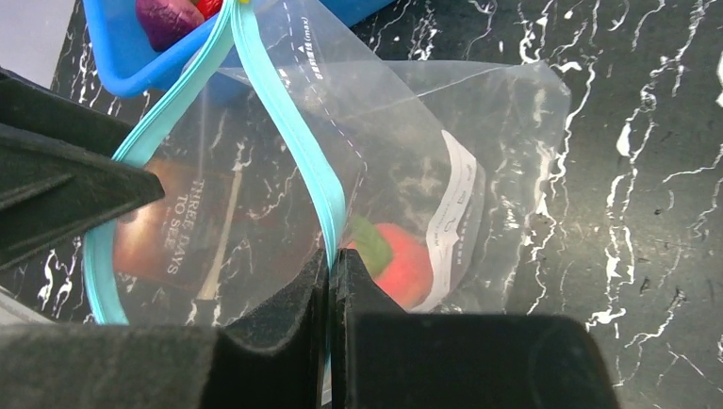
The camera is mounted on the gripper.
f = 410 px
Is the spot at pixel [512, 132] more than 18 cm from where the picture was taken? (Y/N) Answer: Y
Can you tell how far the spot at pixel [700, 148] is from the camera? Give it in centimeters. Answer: Approximately 31.0 cm.
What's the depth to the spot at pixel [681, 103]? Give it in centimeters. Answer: Approximately 31.8 cm.
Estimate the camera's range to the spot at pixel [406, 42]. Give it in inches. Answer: Roughly 16.1 in from the viewpoint.
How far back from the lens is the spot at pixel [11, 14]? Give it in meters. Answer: About 0.579 m.
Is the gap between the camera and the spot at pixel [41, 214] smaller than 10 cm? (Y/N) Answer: N
